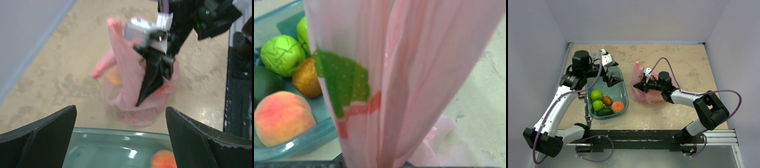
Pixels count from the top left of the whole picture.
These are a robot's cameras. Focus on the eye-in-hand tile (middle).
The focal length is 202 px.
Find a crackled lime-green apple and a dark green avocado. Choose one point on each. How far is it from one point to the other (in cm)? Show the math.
Crackled lime-green apple: at (283, 54), depth ≈ 31.0 cm
Dark green avocado: at (259, 83), depth ≈ 28.9 cm
Offset in the image plane ≈ 5.2 cm
Depth offset = 31.0 − 28.9 = 2.1 cm
Distance = √(offset in the image plane² + depth offset²) = √(5.2² + 2.1²) = 5.6 cm
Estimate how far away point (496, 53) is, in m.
0.348
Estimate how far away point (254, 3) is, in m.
0.515
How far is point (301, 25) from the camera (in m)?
0.325
